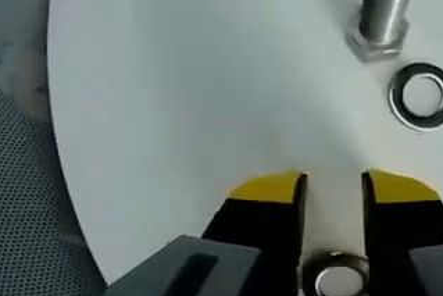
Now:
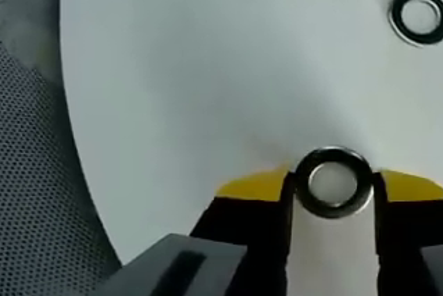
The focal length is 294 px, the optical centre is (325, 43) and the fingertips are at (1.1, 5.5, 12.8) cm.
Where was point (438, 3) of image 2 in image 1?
[442, 77]
